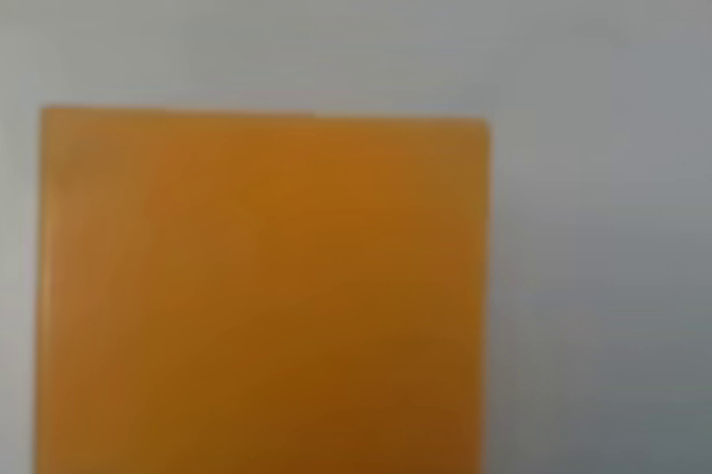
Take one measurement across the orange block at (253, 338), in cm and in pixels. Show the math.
True size ≈ 4.0 cm
Edges: (40, 333), (481, 344)
Size in pixels = sqrt((481 - 40)^2 + (344 - 333)^2) = 441 px
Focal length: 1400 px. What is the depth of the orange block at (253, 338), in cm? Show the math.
Distance from the camera = focal length * true size / size in pixels = 1400 * 4.0 / 441 = 12.7 cm
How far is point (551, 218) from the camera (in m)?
0.182
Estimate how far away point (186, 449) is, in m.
0.126
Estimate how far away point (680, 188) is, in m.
0.183
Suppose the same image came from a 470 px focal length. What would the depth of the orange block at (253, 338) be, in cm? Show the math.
Distance from the camera = focal length * true size / size in pixels = 470 * 4.0 / 441 = 4.3 cm
